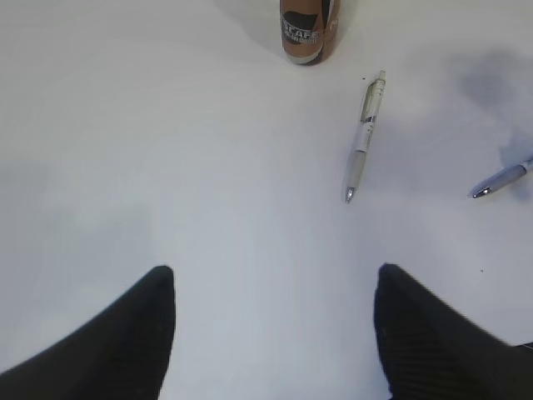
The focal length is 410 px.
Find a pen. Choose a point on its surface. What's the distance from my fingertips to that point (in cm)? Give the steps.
Where the fingertips would meet: pixel (274, 294), depth ~ 12.0 cm
Pen: pixel (366, 137), depth ~ 41.4 cm
Ahead = object depth - fingertip depth = 41.4 - 12.0 = 29.4 cm
Right of the fingertips ~ 9.8 cm
Down from the fingertips ~ -8.1 cm
Distance = sqrt(ahead**2 + right**2 + down**2) = sqrt(29.4**2 + 9.8**2 + (-8.1)**2) = 32.0 cm
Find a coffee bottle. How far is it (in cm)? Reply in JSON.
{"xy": [308, 34], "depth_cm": 39.0}
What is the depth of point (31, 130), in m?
0.46
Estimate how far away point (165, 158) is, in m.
0.43
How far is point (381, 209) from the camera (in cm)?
40.4
